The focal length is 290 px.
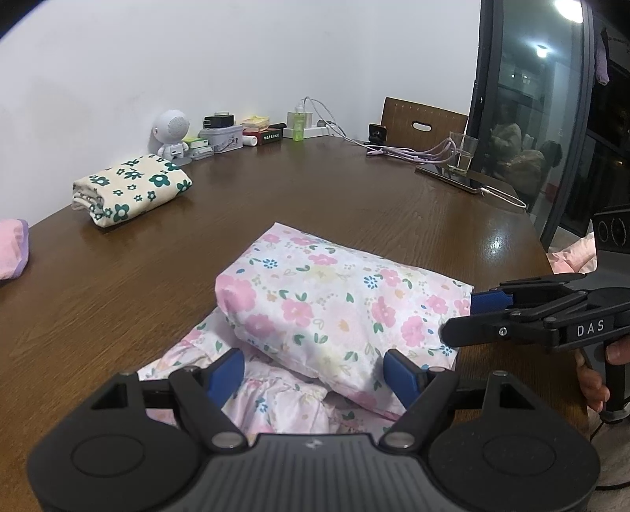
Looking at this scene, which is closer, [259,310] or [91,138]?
[259,310]

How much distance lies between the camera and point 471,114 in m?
1.19

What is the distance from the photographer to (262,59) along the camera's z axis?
698 mm

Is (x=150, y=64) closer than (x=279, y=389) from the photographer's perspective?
No

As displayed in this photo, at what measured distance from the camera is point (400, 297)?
0.18 m

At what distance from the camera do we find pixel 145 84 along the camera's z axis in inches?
17.71

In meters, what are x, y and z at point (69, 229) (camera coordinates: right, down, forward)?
(-0.372, -0.078, 0.316)

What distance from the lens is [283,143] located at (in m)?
0.76

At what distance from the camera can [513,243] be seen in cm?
36.4

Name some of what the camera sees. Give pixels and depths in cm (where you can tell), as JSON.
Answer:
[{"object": "brown wooden table", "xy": [354, 196], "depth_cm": 43.2}, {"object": "pink floral garment", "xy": [323, 299], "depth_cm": 15.9}, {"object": "pink cloth", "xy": [12, 248]}, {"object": "glass", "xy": [463, 153]}]

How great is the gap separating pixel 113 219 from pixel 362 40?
150.0 cm

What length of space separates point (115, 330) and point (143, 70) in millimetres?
598

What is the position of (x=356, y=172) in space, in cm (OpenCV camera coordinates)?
(8.3, -21.8, 55.0)

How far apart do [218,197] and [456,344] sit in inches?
14.53

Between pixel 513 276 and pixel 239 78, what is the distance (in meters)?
0.83

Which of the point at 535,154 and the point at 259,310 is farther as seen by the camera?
the point at 535,154

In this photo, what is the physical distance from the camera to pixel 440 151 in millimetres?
695

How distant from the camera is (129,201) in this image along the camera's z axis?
0.32 m
